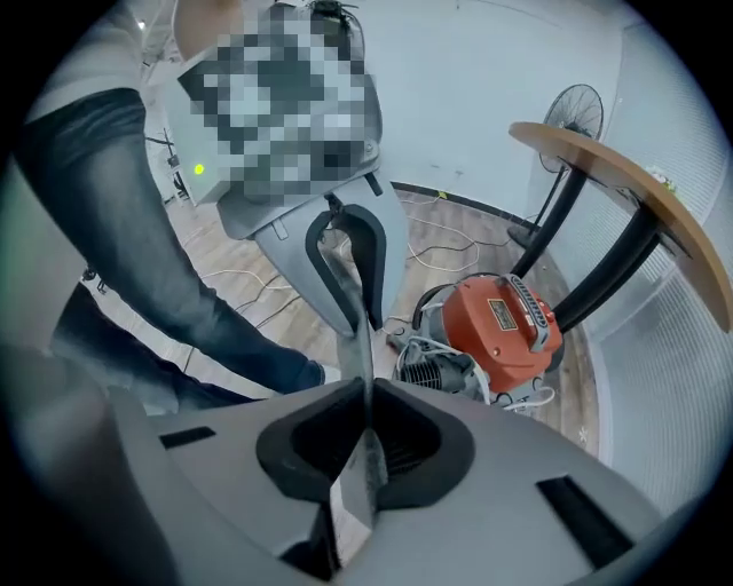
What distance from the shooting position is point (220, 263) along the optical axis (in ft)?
3.132

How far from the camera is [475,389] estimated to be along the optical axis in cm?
23.8

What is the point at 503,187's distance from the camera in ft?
4.310

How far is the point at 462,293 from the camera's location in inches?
10.54

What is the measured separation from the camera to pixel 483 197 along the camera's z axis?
1.488 metres

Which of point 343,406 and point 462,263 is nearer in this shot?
point 343,406

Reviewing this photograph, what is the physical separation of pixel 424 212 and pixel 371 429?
163.4 centimetres

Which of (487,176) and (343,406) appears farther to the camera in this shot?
(487,176)

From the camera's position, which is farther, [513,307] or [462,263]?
[462,263]

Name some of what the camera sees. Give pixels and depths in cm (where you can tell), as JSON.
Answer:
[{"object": "standing fan", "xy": [573, 116]}, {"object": "round wooden table", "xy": [624, 184]}, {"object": "vacuum cleaner", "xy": [504, 326], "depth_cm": 23.2}]

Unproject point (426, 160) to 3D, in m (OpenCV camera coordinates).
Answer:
(0.584, -1.351, 1.467)

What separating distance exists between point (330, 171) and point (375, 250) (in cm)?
6.4

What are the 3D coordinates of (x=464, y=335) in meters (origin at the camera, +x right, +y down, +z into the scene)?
(0.147, 0.067, 0.245)

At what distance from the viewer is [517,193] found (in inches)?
50.72

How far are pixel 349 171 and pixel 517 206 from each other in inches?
85.81

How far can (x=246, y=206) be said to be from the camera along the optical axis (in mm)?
98

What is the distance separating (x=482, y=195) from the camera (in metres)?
1.478

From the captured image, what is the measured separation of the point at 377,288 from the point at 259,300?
86.4 cm
